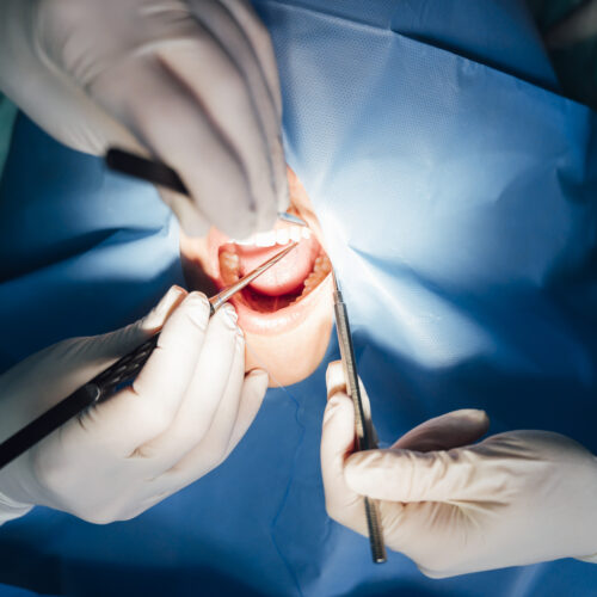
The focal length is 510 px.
depth of the metal dental instrument at x=361, y=416
I need it in meters. Leave out the unit. Answer: 0.253
